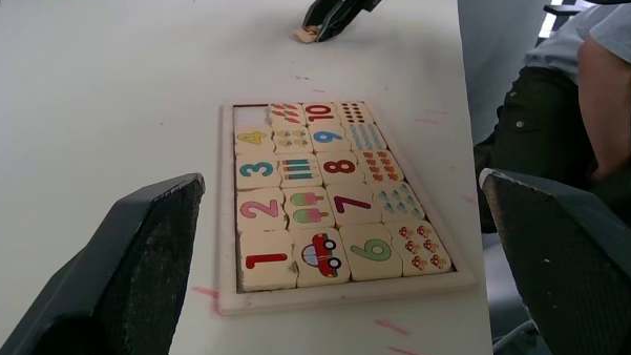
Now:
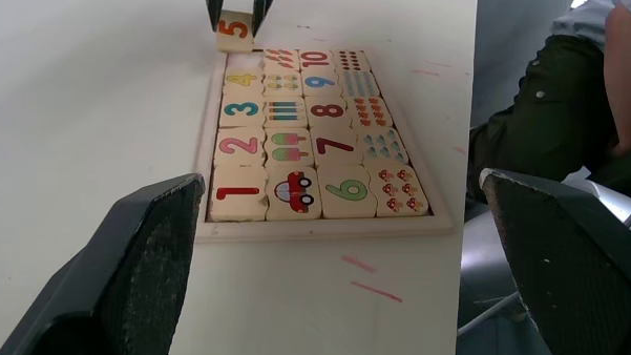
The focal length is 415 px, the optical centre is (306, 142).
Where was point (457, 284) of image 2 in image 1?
[489, 338]
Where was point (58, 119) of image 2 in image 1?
[73, 188]
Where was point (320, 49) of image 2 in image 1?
[323, 102]
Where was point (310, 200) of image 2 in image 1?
[337, 263]
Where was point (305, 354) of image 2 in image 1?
out of view
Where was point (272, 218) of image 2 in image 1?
[303, 285]
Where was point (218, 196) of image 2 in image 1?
[248, 265]
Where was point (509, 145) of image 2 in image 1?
hidden
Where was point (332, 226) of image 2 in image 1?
[362, 289]
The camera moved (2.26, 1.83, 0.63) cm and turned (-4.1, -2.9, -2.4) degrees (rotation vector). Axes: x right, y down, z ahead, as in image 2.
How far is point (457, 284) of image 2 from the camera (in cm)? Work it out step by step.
In image 1: (489, 338)
Lens distortion: small
With the camera's turn undone = (489, 338) rotated by (4.1, 2.9, 2.4) degrees = (501, 315)
Parallax in x = 501 − 457 = 44 px
Pixels from centre = 501 − 306 = 195 px
Depth = (focal length × move right − pixels from centre × move ahead) ÷ parallax = (415 × 2.26 − 195 × 0.63) ÷ 44 = (937.9 − 122.85) ÷ 44 = 815.05 ÷ 44 = 18.5 cm
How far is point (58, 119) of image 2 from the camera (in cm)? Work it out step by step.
In image 1: (73, 188)
Lens distortion: small
With the camera's turn undone = (73, 188) rotated by (4.1, 2.9, 2.4) degrees = (100, 148)
Parallax in x = 100 − 58 = 42 px
Pixels from centre = 100 − 306 = -206 px
Depth = (focal length × move right − pixels from centre × move ahead) ÷ parallax = (415 × 2.26 − (-206) × 0.63) ÷ 42 = (937.9 − (-129.78)) ÷ 42 = 1067.68 ÷ 42 = 25.4 cm
